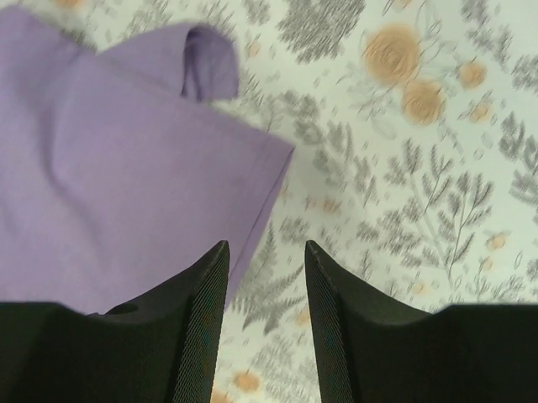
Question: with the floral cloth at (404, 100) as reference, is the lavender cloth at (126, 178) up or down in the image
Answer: down

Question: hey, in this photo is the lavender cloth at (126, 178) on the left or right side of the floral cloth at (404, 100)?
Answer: left

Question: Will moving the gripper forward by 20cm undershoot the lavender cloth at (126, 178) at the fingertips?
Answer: No.

